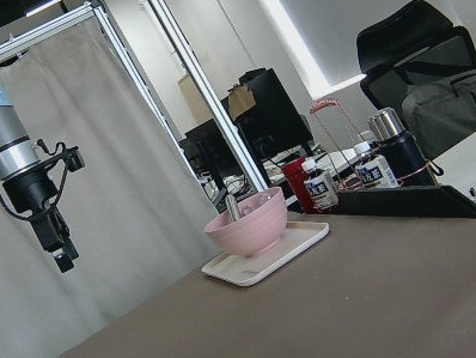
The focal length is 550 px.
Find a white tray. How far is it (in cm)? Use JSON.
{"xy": [239, 269], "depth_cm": 115.8}
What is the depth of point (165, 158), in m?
2.023
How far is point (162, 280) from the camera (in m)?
1.959
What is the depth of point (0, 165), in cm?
84.0
